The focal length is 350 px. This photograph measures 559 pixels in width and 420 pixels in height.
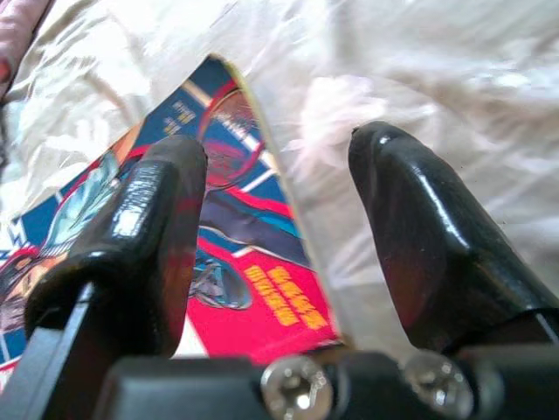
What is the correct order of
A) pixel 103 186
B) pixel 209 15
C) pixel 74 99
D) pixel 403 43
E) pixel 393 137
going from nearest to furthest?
pixel 393 137 < pixel 403 43 < pixel 103 186 < pixel 209 15 < pixel 74 99

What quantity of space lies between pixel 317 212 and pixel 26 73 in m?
0.368

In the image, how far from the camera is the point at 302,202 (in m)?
0.154

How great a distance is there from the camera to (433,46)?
0.153m

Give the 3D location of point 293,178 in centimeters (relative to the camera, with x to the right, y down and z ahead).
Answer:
(0.8, -1.3, 16.0)

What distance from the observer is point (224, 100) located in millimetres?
174

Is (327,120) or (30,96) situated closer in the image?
(327,120)

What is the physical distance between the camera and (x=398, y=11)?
169mm

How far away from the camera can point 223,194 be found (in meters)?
0.160

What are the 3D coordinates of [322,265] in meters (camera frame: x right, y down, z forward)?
(0.019, 0.023, 0.140)

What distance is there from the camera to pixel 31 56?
364mm

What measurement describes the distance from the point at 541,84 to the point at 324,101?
8.6 cm

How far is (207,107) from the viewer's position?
17.8 cm

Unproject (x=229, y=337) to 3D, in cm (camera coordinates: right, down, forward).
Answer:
(-1.8, 5.1, 13.6)

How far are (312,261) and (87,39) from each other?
318mm

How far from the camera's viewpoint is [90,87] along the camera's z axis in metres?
0.282

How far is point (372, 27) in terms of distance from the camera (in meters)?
0.173

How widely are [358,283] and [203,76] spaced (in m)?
0.128

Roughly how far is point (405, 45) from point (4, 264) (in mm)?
265

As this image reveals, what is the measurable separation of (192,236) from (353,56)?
133mm

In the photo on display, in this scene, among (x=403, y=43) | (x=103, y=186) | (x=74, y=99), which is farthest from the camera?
(x=74, y=99)

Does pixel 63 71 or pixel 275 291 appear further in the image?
pixel 63 71

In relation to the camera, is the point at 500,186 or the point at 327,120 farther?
the point at 327,120
